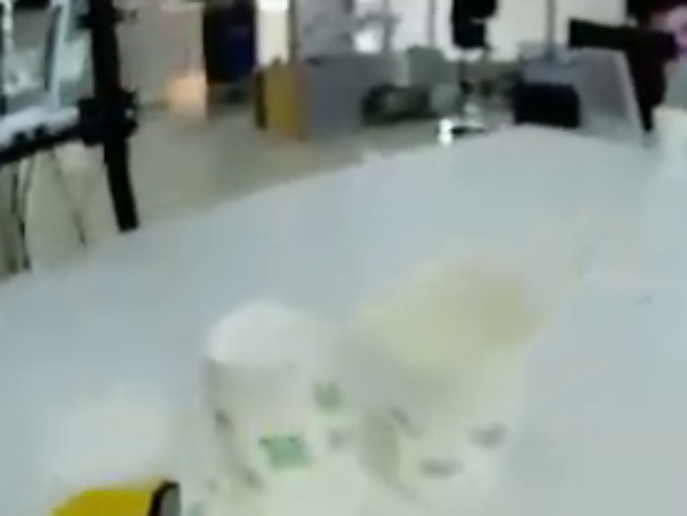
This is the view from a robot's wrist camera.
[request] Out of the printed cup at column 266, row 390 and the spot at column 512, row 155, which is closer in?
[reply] the printed cup at column 266, row 390
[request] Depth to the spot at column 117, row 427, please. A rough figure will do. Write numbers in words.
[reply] twenty-eight centimetres
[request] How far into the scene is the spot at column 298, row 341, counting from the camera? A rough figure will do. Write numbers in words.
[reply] twenty centimetres
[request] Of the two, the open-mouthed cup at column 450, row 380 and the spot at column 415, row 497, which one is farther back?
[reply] the spot at column 415, row 497
